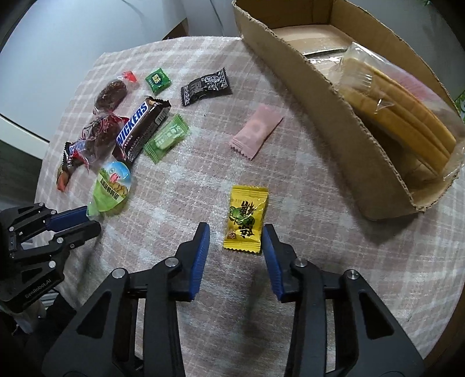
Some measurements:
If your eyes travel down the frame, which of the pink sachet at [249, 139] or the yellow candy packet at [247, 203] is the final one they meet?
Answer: The yellow candy packet
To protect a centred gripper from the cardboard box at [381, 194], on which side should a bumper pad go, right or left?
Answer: Right
